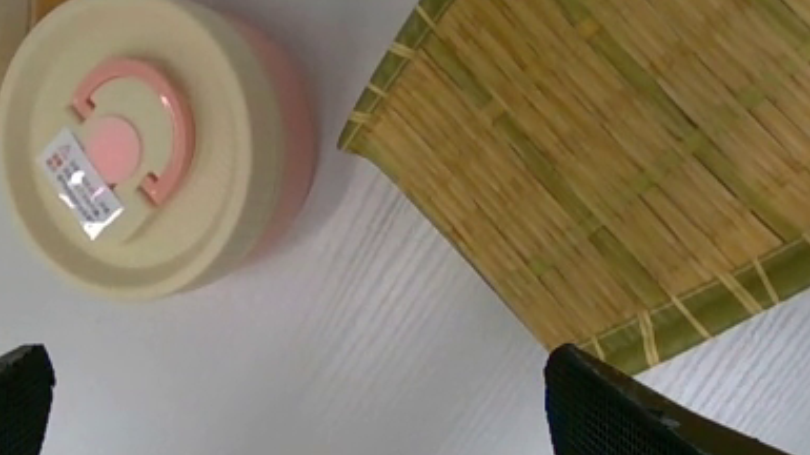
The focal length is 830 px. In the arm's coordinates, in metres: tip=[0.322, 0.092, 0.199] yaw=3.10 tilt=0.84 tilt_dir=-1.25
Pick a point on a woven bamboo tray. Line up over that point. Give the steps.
Woven bamboo tray: at (680, 83)
Where the gripper would land: (461, 265)
Gap right in the image ≈ 0.071 m
Gap up in the image ≈ 0.065 m
Image right, in the arm's axes = (cos(yaw), sin(yaw)) = (cos(3.10), sin(3.10)) = (-0.999, 0.042)
Image up, in the arm's axes = (-sin(yaw), cos(yaw)) = (-0.042, -0.999)
Move = gap right × image right + gap up × image up = 0.071 × (-0.999, 0.042) + 0.065 × (-0.042, -0.999) = (-0.074, -0.062) m
New position = tip + move = (0.322, 0.092) + (-0.074, -0.062) = (0.248, 0.030) m
Length of the move = √((-0.074)² + (-0.062)²) = 0.097 m
Lined up before the move (within 0.02 m)? 0.097 ≥ 0.02, so no
